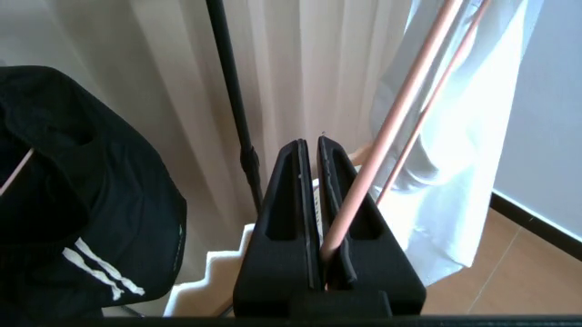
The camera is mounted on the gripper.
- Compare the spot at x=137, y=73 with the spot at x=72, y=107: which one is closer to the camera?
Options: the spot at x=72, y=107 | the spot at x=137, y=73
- the spot at x=72, y=107
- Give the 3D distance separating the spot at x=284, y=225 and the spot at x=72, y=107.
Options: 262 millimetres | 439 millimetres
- 439 millimetres
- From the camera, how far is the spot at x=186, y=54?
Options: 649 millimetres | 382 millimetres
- 649 millimetres
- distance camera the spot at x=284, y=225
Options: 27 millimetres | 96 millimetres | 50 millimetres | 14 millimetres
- 96 millimetres
